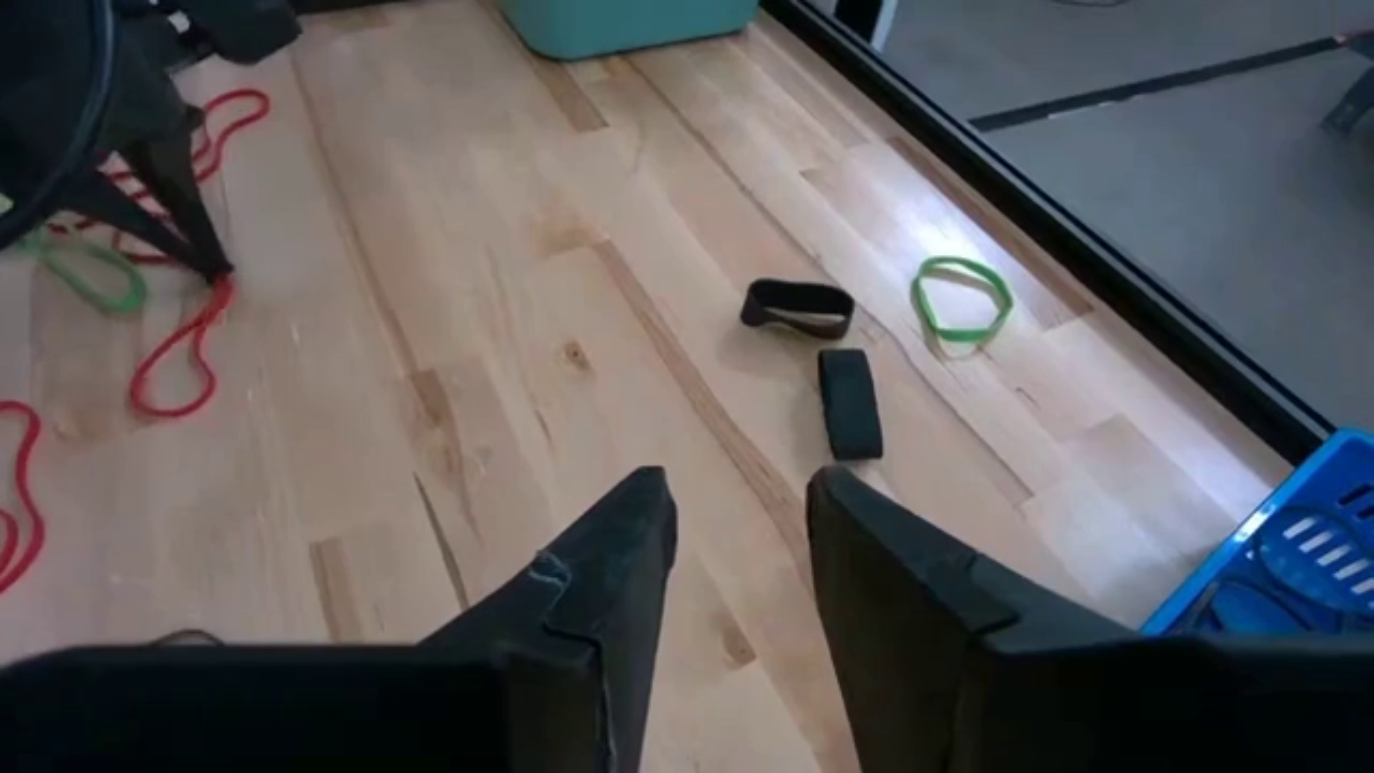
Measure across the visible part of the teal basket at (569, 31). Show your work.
Actual size ≈ 15.9 cm
Opposite edges: (518, 30), (735, 30)
Size in the image = 735 - 518 = 217 px
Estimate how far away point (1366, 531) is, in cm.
27.1
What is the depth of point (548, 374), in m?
0.318
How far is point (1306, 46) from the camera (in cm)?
260.9
